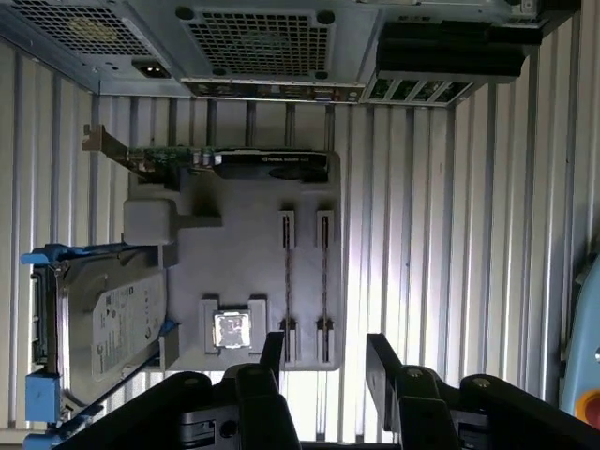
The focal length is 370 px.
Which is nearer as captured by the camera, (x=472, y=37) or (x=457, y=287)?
(x=472, y=37)

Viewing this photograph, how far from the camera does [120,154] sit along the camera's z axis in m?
0.27

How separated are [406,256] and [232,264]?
171 millimetres

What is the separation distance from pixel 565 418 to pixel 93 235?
0.39 meters

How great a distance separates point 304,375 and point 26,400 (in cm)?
23.0

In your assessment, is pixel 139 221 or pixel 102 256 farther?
pixel 102 256

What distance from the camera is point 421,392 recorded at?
0.10 metres

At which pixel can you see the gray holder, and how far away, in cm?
[245,244], 36.1 cm

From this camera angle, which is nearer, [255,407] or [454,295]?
[255,407]

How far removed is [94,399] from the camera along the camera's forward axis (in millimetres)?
246

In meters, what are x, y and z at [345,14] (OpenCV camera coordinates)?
(0.025, -0.121, 0.207)

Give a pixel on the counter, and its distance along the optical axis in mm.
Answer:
(403, 235), 365 mm

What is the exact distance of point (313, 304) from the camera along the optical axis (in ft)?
1.19

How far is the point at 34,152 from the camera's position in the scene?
0.37 metres

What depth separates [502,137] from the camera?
0.36 meters

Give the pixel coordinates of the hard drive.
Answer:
[113, 320]

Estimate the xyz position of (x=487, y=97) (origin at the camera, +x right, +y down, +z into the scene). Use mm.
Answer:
(183, -129, 360)

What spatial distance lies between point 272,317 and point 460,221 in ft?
0.68

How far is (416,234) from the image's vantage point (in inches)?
14.33

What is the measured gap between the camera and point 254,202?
36.0 centimetres
